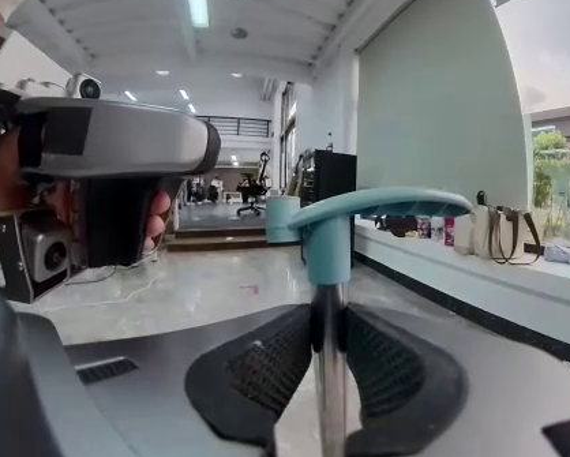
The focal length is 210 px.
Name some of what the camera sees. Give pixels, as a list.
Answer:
- curved teal grip (366, 210)

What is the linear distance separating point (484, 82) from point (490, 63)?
13.5 centimetres

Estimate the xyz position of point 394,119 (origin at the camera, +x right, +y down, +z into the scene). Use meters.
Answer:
(0.976, -0.995, 1.538)

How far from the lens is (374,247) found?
174.4 cm

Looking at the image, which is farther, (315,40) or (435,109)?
(315,40)

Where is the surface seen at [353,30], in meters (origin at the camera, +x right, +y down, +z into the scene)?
(0.716, -2.374, 1.727)

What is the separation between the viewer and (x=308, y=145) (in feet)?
11.219

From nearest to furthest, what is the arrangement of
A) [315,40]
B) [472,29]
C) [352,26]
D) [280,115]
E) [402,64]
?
[472,29], [402,64], [352,26], [315,40], [280,115]

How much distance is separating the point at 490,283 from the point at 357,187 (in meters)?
1.735

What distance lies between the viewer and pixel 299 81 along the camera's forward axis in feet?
9.891

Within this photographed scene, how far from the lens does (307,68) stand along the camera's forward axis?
9.585 feet

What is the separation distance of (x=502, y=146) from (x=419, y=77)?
3.085 ft

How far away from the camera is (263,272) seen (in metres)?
1.866

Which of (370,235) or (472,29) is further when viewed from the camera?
(370,235)

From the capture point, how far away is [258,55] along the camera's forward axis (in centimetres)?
270.0

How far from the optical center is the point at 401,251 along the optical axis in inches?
55.21

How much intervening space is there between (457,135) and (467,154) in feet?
0.519

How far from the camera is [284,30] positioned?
6.919ft
